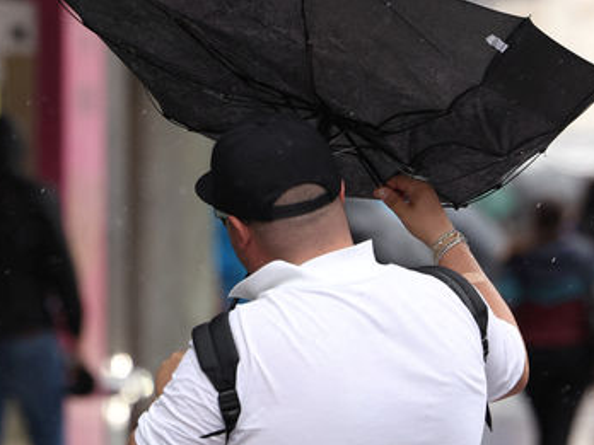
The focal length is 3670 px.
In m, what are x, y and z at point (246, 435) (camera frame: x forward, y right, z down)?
(5.01, -0.07, 0.29)

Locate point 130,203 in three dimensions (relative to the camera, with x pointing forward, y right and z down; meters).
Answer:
(17.22, -0.78, -0.09)

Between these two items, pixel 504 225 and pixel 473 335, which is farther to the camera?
pixel 504 225

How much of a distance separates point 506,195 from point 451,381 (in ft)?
123

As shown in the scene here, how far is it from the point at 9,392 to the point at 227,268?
1.62 meters

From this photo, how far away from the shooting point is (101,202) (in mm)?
16153

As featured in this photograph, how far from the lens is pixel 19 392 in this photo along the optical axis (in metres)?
13.2

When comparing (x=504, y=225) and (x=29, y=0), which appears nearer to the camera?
(x=29, y=0)

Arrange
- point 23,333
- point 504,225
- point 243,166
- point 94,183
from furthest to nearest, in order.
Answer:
1. point 504,225
2. point 94,183
3. point 23,333
4. point 243,166

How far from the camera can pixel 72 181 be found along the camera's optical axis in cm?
1535

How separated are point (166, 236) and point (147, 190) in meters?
0.32

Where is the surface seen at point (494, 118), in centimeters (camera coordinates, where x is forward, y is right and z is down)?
(593, 32, -17)

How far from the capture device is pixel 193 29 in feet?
19.5

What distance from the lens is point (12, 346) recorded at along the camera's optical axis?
12944 mm

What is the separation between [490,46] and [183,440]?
1.02m

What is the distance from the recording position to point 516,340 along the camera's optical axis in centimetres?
556

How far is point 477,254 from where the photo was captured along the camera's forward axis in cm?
1398

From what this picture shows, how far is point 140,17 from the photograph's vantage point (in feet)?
19.7

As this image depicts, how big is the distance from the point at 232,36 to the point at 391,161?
1.14ft

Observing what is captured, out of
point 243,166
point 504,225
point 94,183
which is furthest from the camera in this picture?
point 504,225

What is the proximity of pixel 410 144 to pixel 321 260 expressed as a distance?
785mm

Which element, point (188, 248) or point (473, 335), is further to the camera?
point (188, 248)

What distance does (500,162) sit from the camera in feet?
19.9
